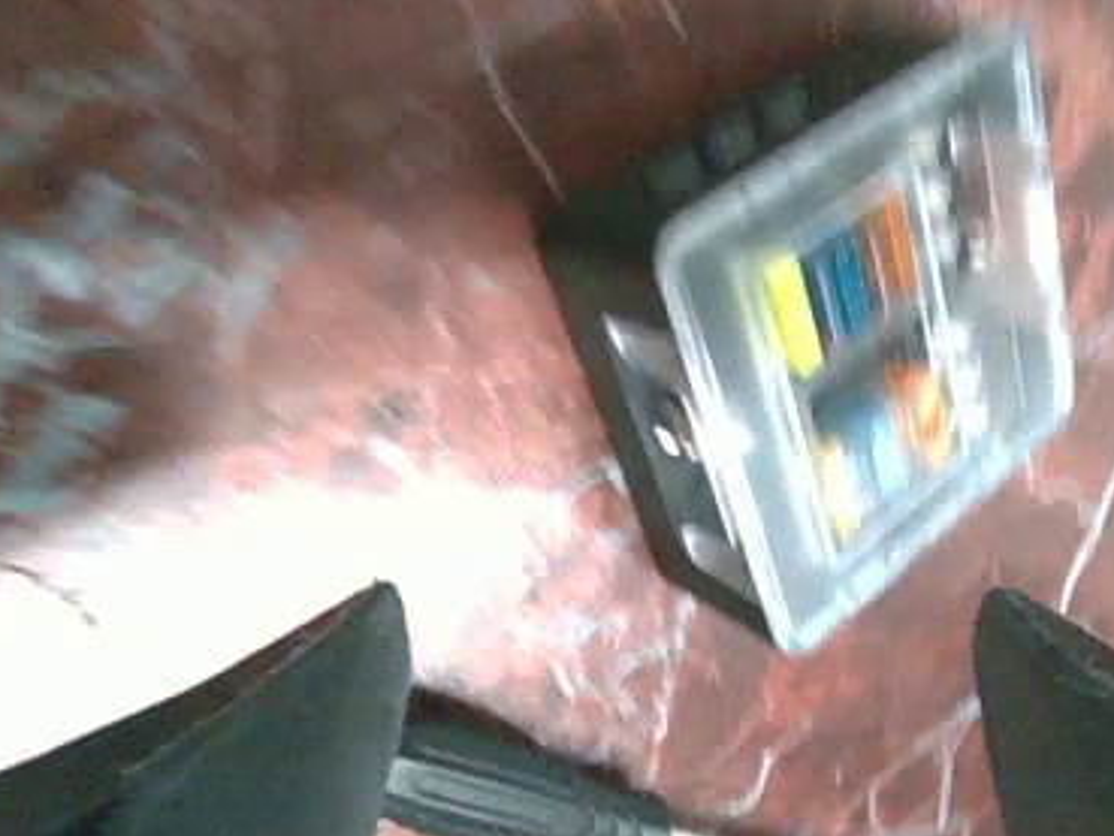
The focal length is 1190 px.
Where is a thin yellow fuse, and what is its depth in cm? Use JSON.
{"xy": [795, 321], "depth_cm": 18.6}
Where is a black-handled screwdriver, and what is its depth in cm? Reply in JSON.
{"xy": [466, 786], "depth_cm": 19.5}
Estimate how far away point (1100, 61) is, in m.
0.276
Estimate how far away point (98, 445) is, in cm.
15.7
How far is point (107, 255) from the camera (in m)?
0.151
